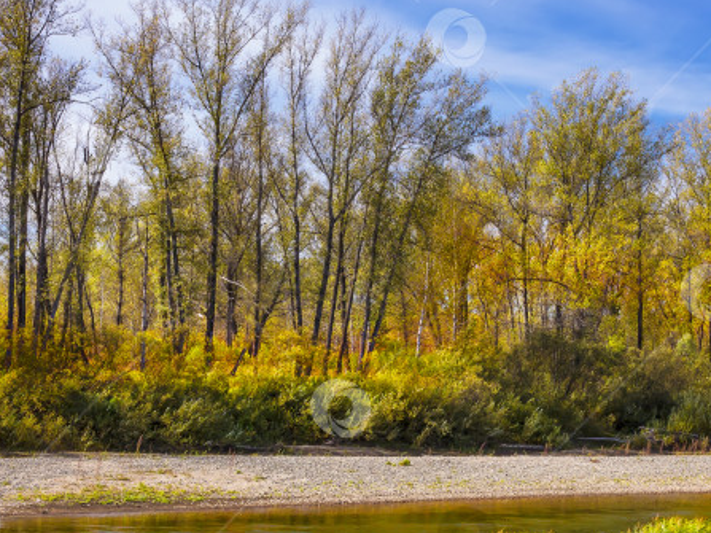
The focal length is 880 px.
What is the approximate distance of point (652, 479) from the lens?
23489mm

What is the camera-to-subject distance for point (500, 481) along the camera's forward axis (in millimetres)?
22277

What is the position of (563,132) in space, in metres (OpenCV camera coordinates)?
(9.45, -6.06, 39.53)

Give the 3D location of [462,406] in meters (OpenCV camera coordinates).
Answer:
(3.49, 4.58, 28.39)

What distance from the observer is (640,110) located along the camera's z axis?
1573 inches

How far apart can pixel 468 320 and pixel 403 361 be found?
31.3 ft

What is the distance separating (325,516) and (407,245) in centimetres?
1866

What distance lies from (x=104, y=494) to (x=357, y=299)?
2654 centimetres

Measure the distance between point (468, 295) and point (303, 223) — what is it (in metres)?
8.56

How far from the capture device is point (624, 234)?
39.3 meters

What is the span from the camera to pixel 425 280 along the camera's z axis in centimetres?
4126

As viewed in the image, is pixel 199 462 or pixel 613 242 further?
pixel 613 242

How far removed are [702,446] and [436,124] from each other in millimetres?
15705

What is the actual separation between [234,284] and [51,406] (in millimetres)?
9805

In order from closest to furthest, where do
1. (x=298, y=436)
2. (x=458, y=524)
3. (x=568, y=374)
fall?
(x=458, y=524) < (x=298, y=436) < (x=568, y=374)

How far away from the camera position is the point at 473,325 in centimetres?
3759

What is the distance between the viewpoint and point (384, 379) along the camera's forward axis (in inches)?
1118

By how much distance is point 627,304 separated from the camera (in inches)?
1684

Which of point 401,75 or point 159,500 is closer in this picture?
point 159,500

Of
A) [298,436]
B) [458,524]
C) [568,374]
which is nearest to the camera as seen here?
[458,524]

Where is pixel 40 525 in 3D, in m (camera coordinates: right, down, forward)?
(-5.50, 4.55, 15.73)

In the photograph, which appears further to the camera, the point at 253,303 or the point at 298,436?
the point at 253,303

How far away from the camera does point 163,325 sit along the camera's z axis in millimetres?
30375
